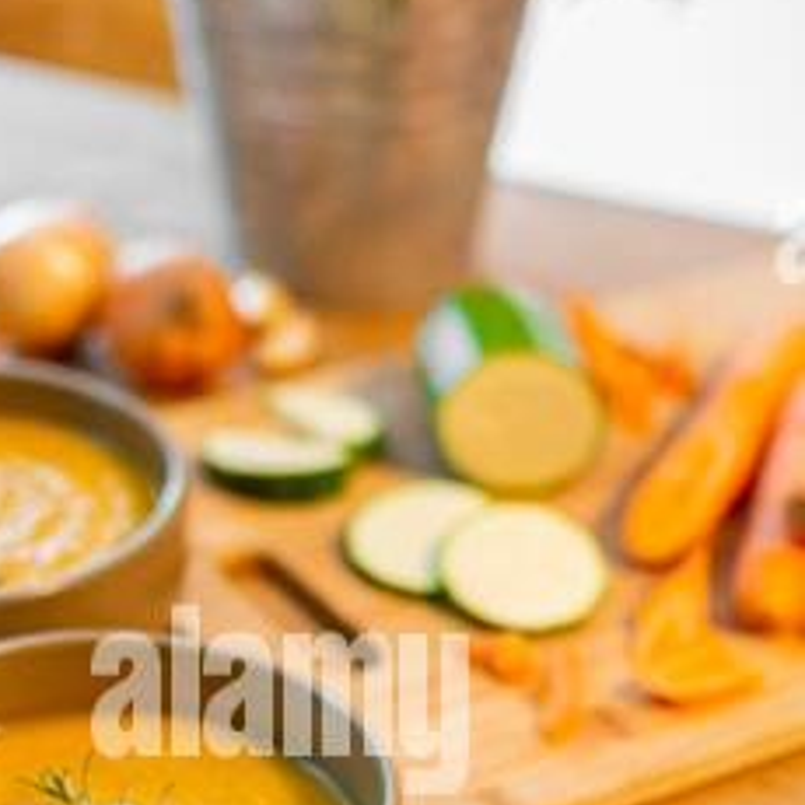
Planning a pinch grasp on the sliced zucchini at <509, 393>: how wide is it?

2.1 inches

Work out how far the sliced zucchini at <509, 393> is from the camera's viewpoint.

44.1 inches

